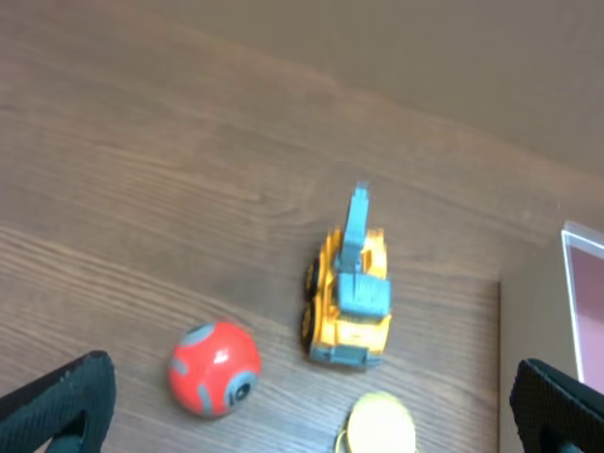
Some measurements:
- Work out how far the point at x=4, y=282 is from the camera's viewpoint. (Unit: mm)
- 308 mm
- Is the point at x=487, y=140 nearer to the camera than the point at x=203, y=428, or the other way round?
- the point at x=203, y=428
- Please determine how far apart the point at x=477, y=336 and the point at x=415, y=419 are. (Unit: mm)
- 103 mm
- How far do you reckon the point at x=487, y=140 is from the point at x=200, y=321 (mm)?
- 447 mm
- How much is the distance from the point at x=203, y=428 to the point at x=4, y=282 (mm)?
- 184 mm
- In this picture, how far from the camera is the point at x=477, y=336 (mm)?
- 363 mm
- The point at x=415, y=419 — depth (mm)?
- 307 mm
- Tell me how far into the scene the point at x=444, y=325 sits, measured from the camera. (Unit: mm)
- 362 mm
